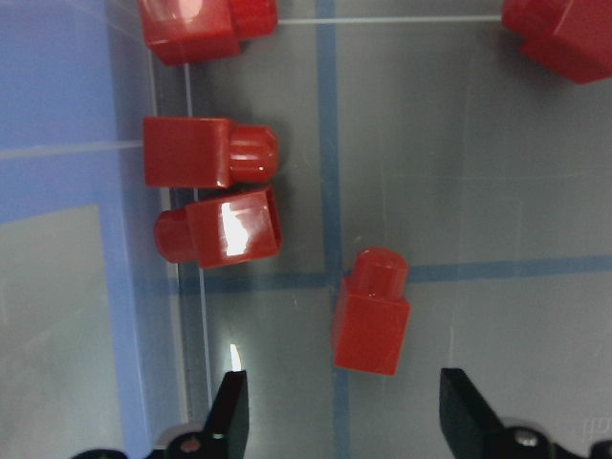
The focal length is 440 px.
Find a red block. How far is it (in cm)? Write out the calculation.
Location: (371, 311)
Edges: (362, 371), (383, 247)
Size in the image = √((383 - 362)² + (371 - 247)²) = 126 px
Real size ≈ 6.0 cm
Distance = focal length · real size / size in the image = 440 · 6.0 / 126 = 21.0 cm
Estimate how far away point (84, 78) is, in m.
0.17
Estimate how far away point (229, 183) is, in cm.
19.8
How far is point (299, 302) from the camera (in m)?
0.25
